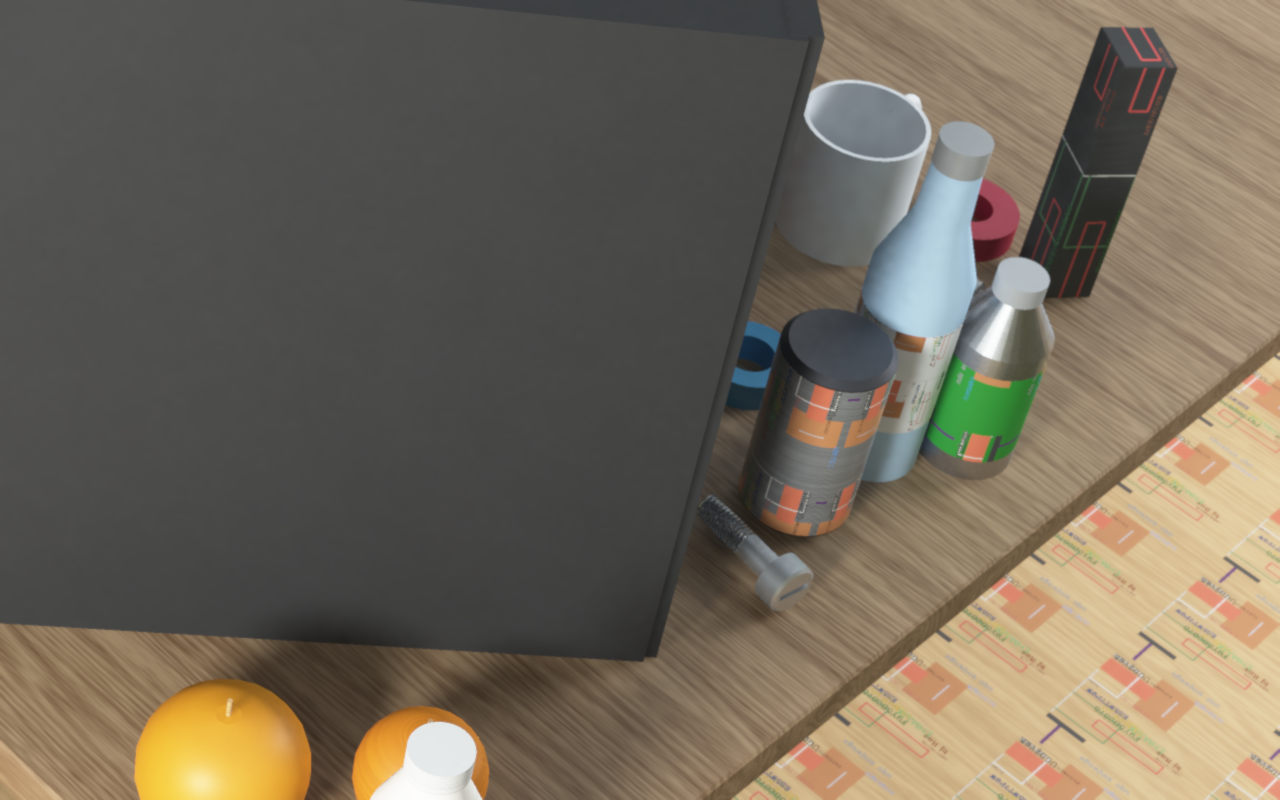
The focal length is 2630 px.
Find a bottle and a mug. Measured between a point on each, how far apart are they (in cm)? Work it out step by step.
Bottle: pixel (992, 375), depth: about 149.6 cm
Mug: pixel (847, 186), depth: about 163.3 cm
Difference across the image: about 13.8 cm
Depth difference = 163.3 - 149.6 = 13.7 cm
Total distance = sqrt(difference across the image^2 + depth difference^2) = sqrt(13.8^2 + 13.7^2) = 19.4 cm
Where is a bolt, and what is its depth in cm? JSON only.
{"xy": [771, 569], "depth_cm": 143.2}
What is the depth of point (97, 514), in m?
1.296
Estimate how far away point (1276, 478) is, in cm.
265.8
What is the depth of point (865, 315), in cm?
147.1
